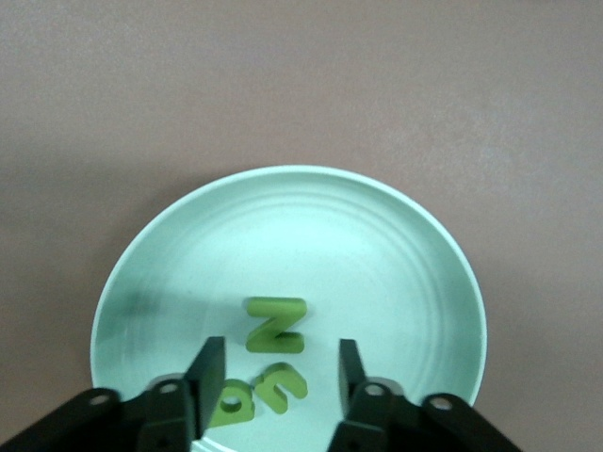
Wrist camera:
(1) Find the distance between the surface at (73, 155) and the camera.
Solution: 0.178 metres
(2) Distance of the surface at (294, 119) from the lens?
Solution: 0.183 metres
(3) Distance between the surface at (47, 360) and the surface at (73, 155) please
Solution: 0.111 metres
(4) Depth estimate for the surface at (307, 201), please.
Solution: 0.183 metres
(5) Estimate how far the surface at (291, 228) lies from the surface at (559, 339) in the physical scene.
Solution: 0.175 metres
(6) In terms of distance to the camera, which is greater: the surface at (559, 339) or the surface at (291, 228)?
Solution: the surface at (559, 339)
(7) Tell me how far into the scene the surface at (293, 371) sits, measured from the camera.
Solution: 0.199 metres
(8) Say the depth of the surface at (47, 360).
Solution: 0.195 metres
